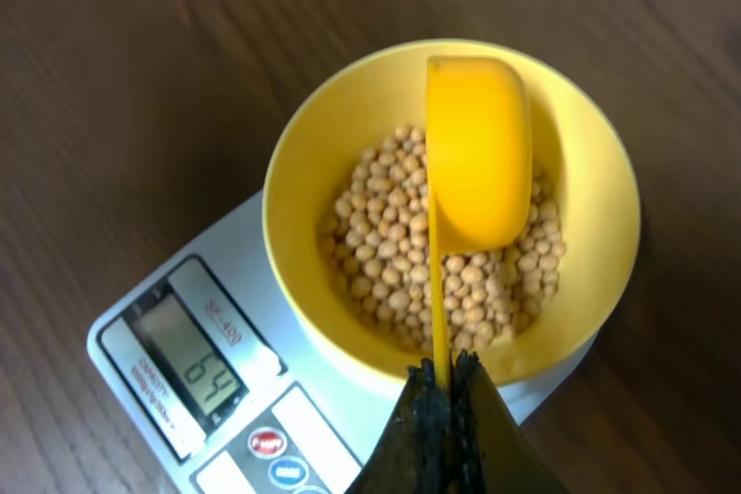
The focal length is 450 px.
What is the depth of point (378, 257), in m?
0.169
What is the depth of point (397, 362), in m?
0.139
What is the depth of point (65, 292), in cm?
20.8
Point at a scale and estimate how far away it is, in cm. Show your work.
Pixel: (254, 420)
Endpoints: (148, 443), (306, 339)
Apparent size = sqrt((306 - 148)^2 + (443 - 339)^2) = 189 px
Real size: about 7.5 cm
Depth = focal length * real size / apparent size = 450 * 7.5 / 189 = 17.9 cm
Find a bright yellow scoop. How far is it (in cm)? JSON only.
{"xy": [480, 165], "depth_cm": 12.3}
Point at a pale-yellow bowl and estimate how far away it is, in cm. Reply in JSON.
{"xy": [367, 100], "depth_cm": 16.4}
